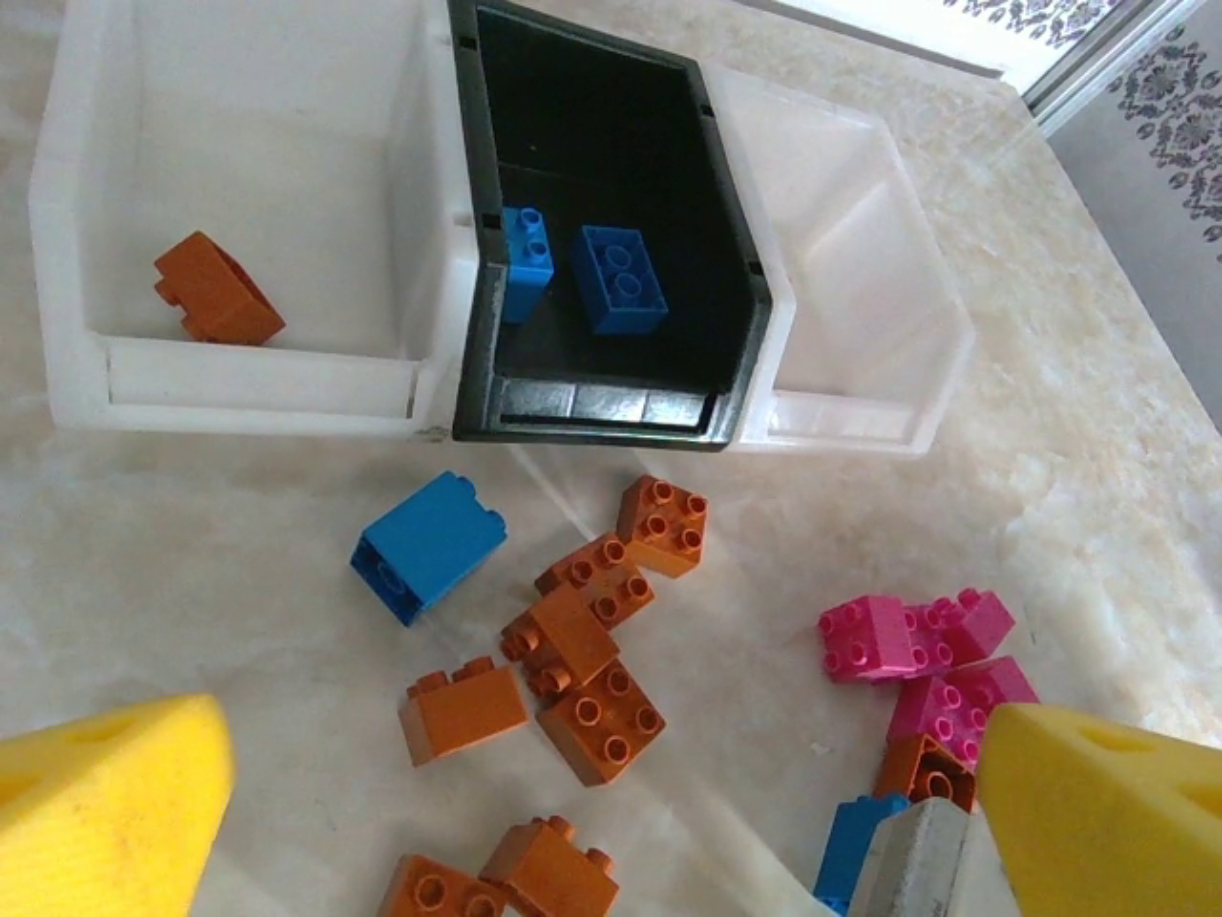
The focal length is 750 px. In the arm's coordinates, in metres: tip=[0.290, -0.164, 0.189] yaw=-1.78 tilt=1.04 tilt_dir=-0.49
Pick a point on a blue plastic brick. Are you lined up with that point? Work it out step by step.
Blue plastic brick: at (422, 549)
Spot straight below the gripper: (354, 829)
Error right in the picture ≈ 0.003 m
Error up in the picture ≈ 0.082 m
Picture right, in the arm's axes = (cos(yaw), sin(yaw)) = (cos(-1.78), sin(-1.78)) = (-0.208, -0.978)
Picture up, in the arm's axes = (-sin(yaw), cos(yaw)) = (0.978, -0.208)
Move = error right * picture right + error up * picture up = 0.003 * (-0.208, -0.978) + 0.082 * (0.978, -0.208) = (0.080, -0.020) m
Goal = tip + move = (0.290, -0.164) + (0.080, -0.020) = (0.370, -0.184) m
Distance to move = sqrt(0.080^2 + (-0.020)^2) = 0.082 m
Lined up (within 0.02 m)? 0.082 >= 0.02, so no
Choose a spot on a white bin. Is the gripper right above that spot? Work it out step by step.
White bin: at (291, 128)
Spot straight below the gripper: (354, 829)
Error right in the picture ≈ -0.077 m
Error up in the picture ≈ 0.278 m
Picture right, in the arm's axes = (cos(yaw), sin(yaw)) = (cos(-1.78), sin(-1.78)) = (-0.208, -0.978)
Picture up, in the arm's axes = (-sin(yaw), cos(yaw)) = (0.978, -0.208)
Move = error right * picture right + error up * picture up = -0.077 * (-0.208, -0.978) + 0.278 * (0.978, -0.208) = (0.288, 0.017) m
Goal = tip + move = (0.290, -0.164) + (0.288, 0.017) = (0.578, -0.147) m
Distance to move = sqrt(0.288^2 + 0.017^2) = 0.289 m
Lined up (within 0.02 m)? 0.289 >= 0.02, so no
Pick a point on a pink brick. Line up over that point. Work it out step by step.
Pink brick: at (867, 644)
Spot straight below the gripper: (354, 829)
Error right in the picture ≈ 0.191 m
Error up in the picture ≈ 0.076 m
Picture right, in the arm's axes = (cos(yaw), sin(yaw)) = (cos(-1.78), sin(-1.78)) = (-0.208, -0.978)
Picture up, in the arm's axes = (-sin(yaw), cos(yaw)) = (0.978, -0.208)
Move = error right * picture right + error up * picture up = 0.191 * (-0.208, -0.978) + 0.076 * (0.978, -0.208) = (0.035, -0.203) m
Goal = tip + move = (0.290, -0.164) + (0.035, -0.203) = (0.325, -0.367) m
Distance to move = sqrt(0.035^2 + (-0.203)^2) = 0.206 m
Lined up before the move (within 0.02 m)? 0.206 >= 0.02, so no
